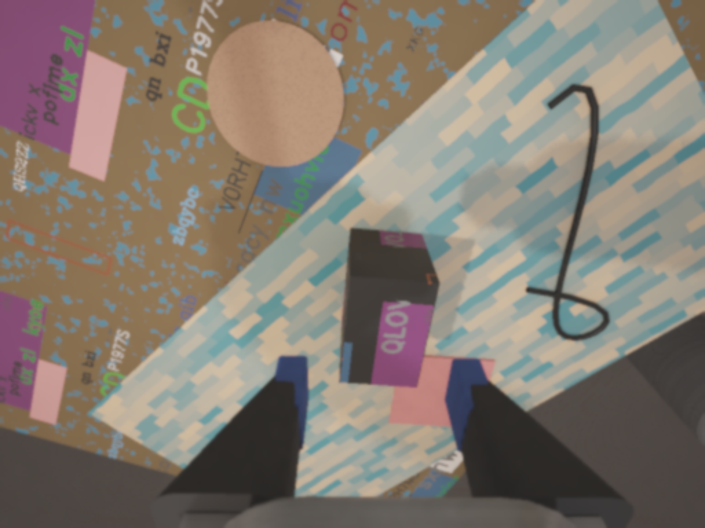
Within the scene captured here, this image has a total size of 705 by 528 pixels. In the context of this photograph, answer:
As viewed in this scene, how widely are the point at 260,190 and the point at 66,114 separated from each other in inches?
5.24

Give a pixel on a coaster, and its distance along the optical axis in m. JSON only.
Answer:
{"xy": [274, 94], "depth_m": 0.265}

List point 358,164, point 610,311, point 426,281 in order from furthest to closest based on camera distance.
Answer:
point 610,311
point 358,164
point 426,281

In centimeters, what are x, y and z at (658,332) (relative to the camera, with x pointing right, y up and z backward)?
(26.1, -5.8, -35.4)

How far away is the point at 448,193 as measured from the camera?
0.297 metres

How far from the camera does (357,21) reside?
249 millimetres

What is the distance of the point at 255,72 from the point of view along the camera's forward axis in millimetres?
259

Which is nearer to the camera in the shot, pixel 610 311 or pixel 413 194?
pixel 413 194

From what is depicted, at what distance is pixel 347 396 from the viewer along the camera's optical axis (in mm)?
389

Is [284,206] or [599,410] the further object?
[599,410]

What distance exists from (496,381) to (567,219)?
0.161m

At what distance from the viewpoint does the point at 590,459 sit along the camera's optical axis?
71.89 inches

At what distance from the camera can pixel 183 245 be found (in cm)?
31.9

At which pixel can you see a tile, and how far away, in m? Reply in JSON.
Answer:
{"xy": [428, 393], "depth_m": 0.382}

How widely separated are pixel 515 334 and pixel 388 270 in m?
0.165

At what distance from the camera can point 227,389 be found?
0.385 m

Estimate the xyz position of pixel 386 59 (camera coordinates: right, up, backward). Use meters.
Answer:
(0.021, 0.127, -0.259)

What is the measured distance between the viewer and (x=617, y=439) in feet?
5.788

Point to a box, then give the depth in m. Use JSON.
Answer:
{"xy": [386, 308], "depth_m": 0.254}

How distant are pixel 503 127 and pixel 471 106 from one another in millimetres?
26
